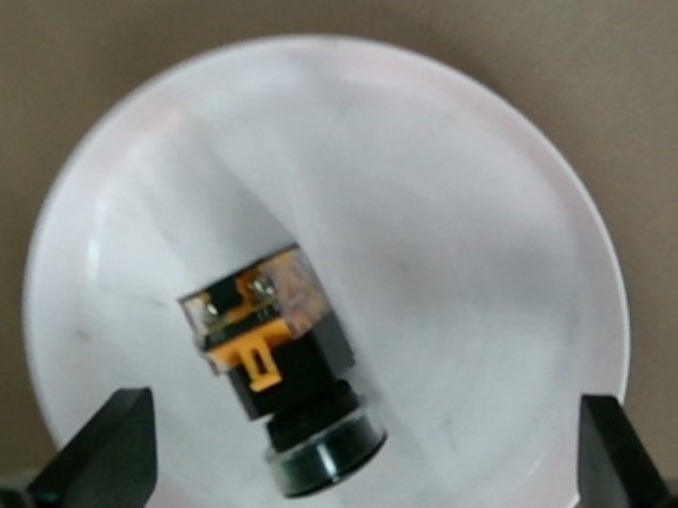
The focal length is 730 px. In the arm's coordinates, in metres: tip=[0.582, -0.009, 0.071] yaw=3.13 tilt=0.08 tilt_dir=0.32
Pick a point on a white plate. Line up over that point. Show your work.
White plate: pixel (456, 239)
Spot straight below the gripper: (401, 303)
Gap right in the image ≈ 0.018 m
Gap up in the image ≈ 0.021 m
Image right, in the arm's axes = (cos(yaw), sin(yaw)) = (cos(3.13), sin(3.13)) = (-1.000, 0.012)
Image up, in the arm's axes = (-sin(yaw), cos(yaw)) = (-0.012, -1.000)
Move = gap right × image right + gap up × image up = 0.018 × (-1.000, 0.012) + 0.021 × (-0.012, -1.000) = (-0.018, -0.021) m
Target = tip + move = (0.582, -0.009) + (-0.018, -0.021) = (0.564, -0.030) m
Distance to move = √((-0.018)² + (-0.021)²) = 0.028 m
Lined up already (within 0.02 m)? 0.028 ≥ 0.02, so no
